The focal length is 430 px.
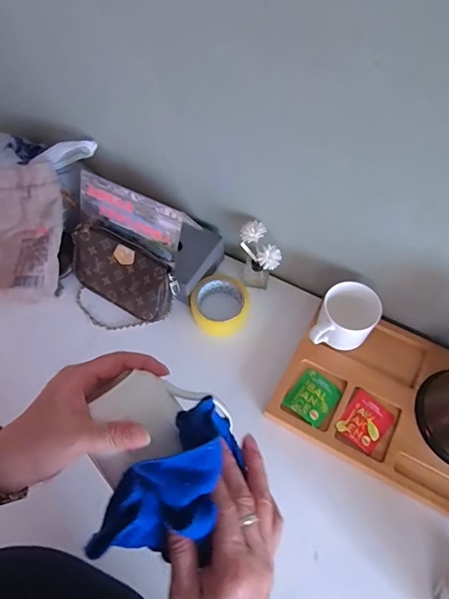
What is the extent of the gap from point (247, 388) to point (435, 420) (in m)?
0.28

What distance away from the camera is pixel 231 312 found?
73.8cm

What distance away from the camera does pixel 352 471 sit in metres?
0.60

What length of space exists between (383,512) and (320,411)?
0.15 meters

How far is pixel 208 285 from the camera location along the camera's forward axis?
2.387 feet

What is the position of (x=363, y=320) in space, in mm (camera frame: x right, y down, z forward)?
(202, 31, 624)

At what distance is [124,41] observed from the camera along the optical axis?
882 millimetres

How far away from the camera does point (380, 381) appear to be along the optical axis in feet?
2.18

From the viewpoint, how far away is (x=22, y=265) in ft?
2.34

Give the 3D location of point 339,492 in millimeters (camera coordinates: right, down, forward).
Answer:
(159, 267, 594)

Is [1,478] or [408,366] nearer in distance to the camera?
[1,478]

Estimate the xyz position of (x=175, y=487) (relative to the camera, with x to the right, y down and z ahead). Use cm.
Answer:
(-3.3, 12.6, 28.8)

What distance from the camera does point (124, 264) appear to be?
0.69 meters

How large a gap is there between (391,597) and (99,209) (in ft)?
2.24

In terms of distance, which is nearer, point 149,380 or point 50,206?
point 149,380

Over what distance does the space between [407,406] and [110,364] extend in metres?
0.49

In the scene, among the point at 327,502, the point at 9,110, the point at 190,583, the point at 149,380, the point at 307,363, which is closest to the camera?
the point at 190,583

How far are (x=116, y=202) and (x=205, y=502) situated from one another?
518mm

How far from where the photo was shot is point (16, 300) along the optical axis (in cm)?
69.7

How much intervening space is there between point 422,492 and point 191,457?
17.60 inches

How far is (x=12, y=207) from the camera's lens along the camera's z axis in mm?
708

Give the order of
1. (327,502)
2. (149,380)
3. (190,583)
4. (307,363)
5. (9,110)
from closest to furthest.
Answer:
(190,583)
(149,380)
(327,502)
(307,363)
(9,110)

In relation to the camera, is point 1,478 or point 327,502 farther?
point 327,502
